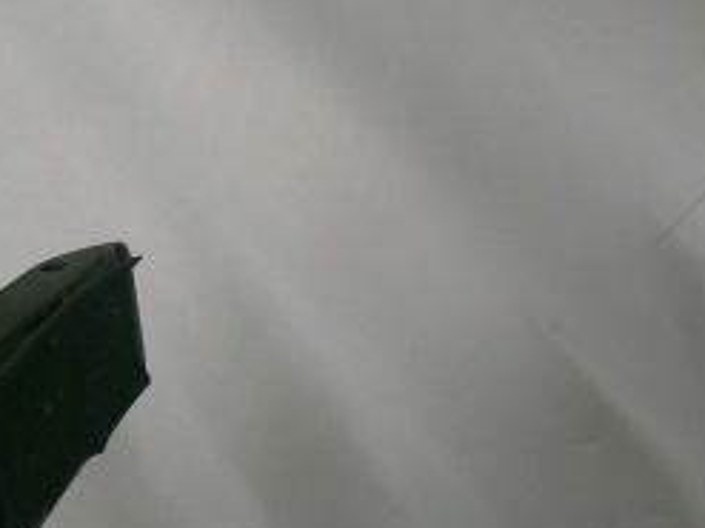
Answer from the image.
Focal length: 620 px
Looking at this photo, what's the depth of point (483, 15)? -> 0.158 meters
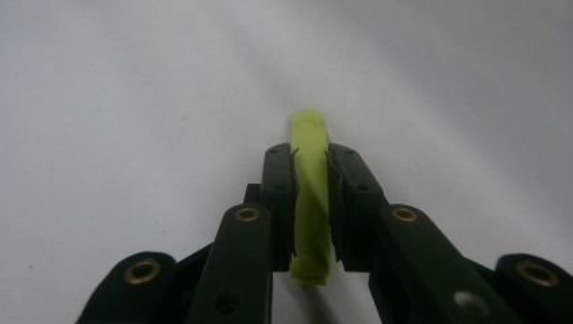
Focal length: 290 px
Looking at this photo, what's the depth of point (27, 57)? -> 0.141 meters
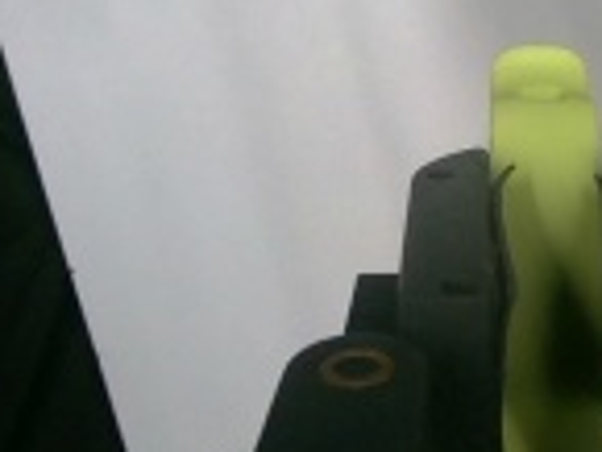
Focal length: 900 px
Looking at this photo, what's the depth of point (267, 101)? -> 0.385 meters
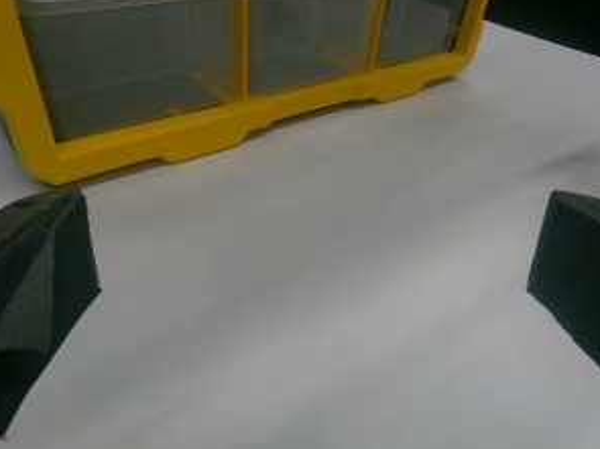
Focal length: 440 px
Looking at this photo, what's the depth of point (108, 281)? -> 0.192 meters
